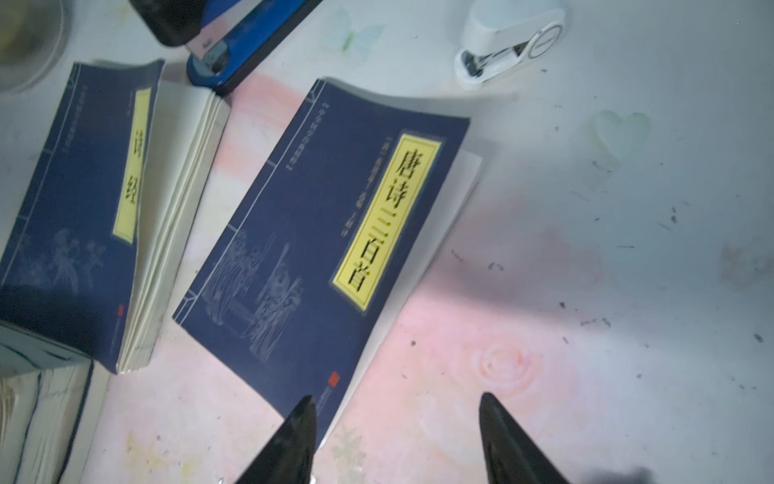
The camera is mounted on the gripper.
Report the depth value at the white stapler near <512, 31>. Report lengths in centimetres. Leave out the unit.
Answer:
15.6
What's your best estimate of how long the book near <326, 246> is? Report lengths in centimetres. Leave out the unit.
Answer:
19.8
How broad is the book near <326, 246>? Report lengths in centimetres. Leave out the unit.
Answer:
13.5
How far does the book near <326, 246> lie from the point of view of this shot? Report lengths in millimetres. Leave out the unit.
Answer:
181
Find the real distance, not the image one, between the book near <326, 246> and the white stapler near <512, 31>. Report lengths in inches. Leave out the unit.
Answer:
6.4
